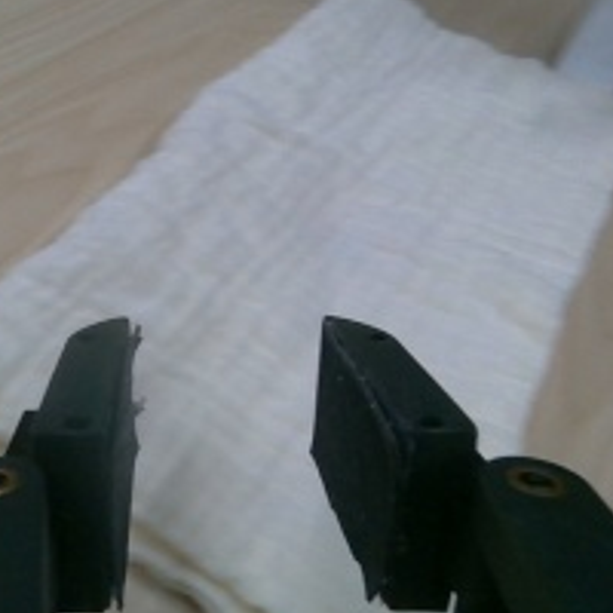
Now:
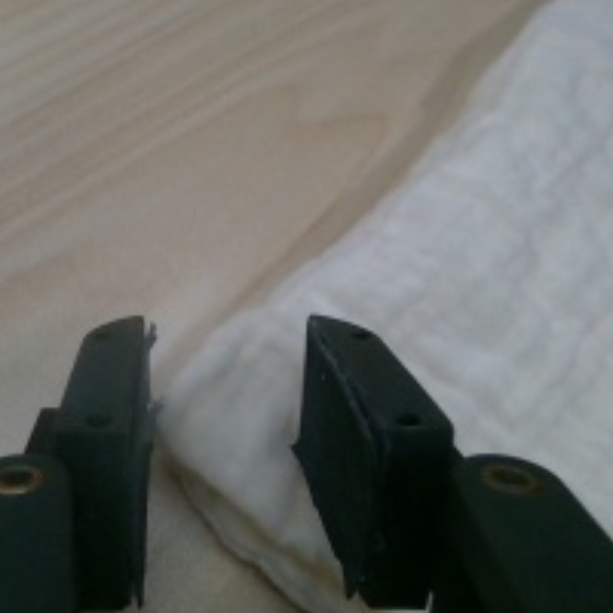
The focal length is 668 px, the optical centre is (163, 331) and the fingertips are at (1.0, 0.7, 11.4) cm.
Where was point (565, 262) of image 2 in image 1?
[204, 239]
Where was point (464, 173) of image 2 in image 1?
[128, 188]
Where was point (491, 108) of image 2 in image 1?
[161, 149]
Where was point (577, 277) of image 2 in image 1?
[213, 248]
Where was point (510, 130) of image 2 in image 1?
[167, 159]
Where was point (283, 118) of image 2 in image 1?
[10, 174]
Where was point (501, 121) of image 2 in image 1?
[164, 155]
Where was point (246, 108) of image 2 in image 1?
out of view
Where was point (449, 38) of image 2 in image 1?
[147, 113]
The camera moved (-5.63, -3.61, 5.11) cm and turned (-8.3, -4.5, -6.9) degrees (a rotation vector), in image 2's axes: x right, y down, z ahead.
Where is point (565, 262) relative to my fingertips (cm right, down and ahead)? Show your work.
Same point in image 1: (204, 239)
Lens distortion: small
Without the rotation = (204, 239) rotated by (8.3, 4.5, 6.9) degrees = (276, 146)
Parallax in x = 276 - 565 = -289 px
Pixels from centre = 276 - 163 = 113 px
Depth = (focal length * move right - pixels from centre * move ahead) / parallax = (668 * (-5.63) - 113 * 5.11) / (-289) = (-3760.84 - 577.43) / (-289) = -4338.27 / (-289) = 15.0 cm
Right of the camera = (x - centre x) * depth / focal length = (565 - 163) * 15.0 / 668 = 9.0 cm
Down from the camera = (y - centre y) * depth / focal length = (262 - 331) * 15.0 / 668 = -1.5 cm
From the fingertips = (right, down, depth) - fingertips = (9.0, -1.5, 15.0) - (1.0, 0.7, 11.4) = (8.0, -2.2, 3.6) cm
Between the fingers? no
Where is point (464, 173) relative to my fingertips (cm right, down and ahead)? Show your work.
Same point in image 1: (128, 188)
Lens distortion: small
Without the rotation = (128, 188) rotated by (8.3, 4.5, 6.9) degrees = (204, 83)
Parallax in x = 204 - 464 = -260 px
Pixels from centre = 204 - 163 = 41 px
Depth = (focal length * move right - pixels from centre * move ahead) / parallax = (668 * (-5.63) - 41 * 5.11) / (-260) = (-3760.84 - 209.51) / (-260) = -3970.35 / (-260) = 15.3 cm
Right of the camera = (x - centre x) * depth / focal length = (464 - 163) * 15.3 / 668 = 6.9 cm
Down from the camera = (y - centre y) * depth / focal length = (173 - 331) * 15.3 / 668 = -3.6 cm
From the fingertips = (right, down, depth) - fingertips = (6.9, -3.6, 15.3) - (1.0, 0.7, 11.4) = (5.9, -4.3, 3.9) cm
Between the fingers? no
